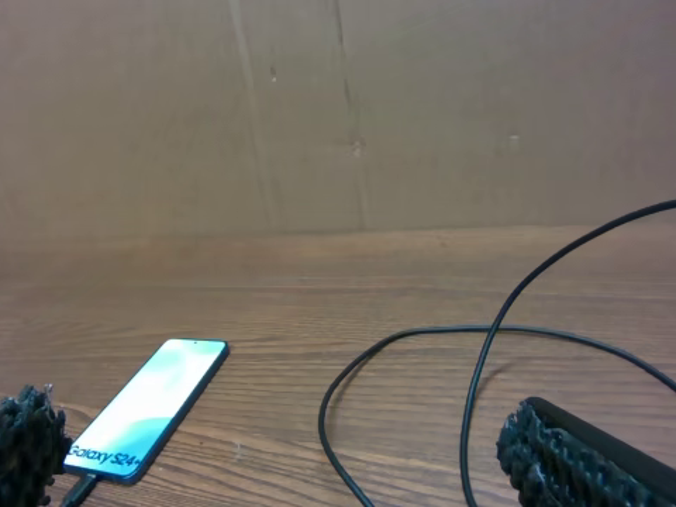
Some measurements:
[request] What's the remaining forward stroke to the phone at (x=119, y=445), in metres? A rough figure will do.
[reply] 0.18
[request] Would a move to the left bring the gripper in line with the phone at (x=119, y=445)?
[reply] yes
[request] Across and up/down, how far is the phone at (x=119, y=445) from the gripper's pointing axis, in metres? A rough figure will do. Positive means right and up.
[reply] -0.14, -0.21
